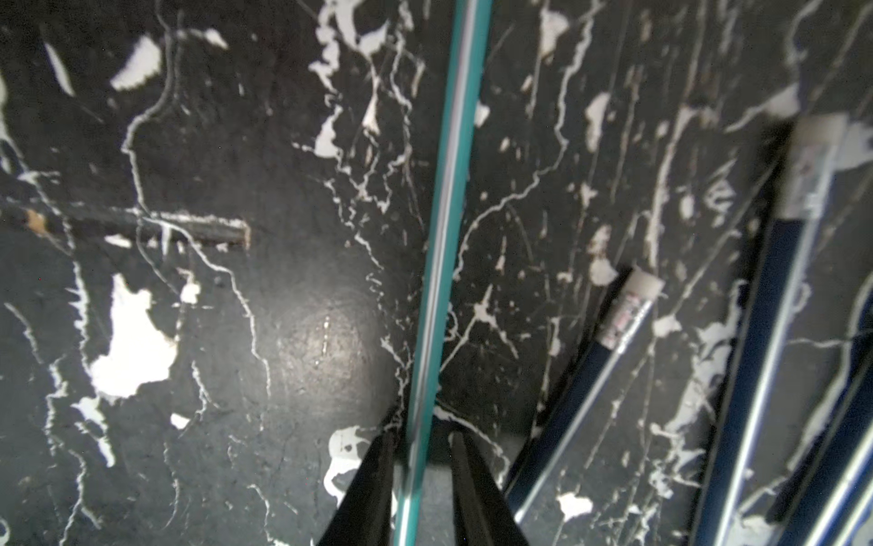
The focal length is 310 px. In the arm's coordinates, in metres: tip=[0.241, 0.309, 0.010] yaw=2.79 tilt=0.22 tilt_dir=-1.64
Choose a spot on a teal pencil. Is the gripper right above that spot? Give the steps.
Teal pencil: pixel (444, 227)
Spot straight below the gripper: (425, 451)
Offset right in the image ≈ 0.004 m
Offset up in the image ≈ 0.065 m
Image right, in the arm's axes = (cos(yaw), sin(yaw)) = (cos(2.79), sin(2.79)) = (-0.939, 0.344)
Image up, in the arm's axes = (-sin(yaw), cos(yaw)) = (-0.344, -0.939)
Move = offset right * image right + offset up * image up = 0.004 * (-0.939, 0.344) + 0.065 * (-0.344, -0.939) = (-0.026, -0.060) m
Goal = tip + move = (0.241, 0.309) + (-0.026, -0.060) = (0.215, 0.249) m
Length of the move = sqrt((-0.026)^2 + (-0.060)^2) = 0.065 m
Lined up (within 0.02 m)? 0.065 >= 0.02, so no
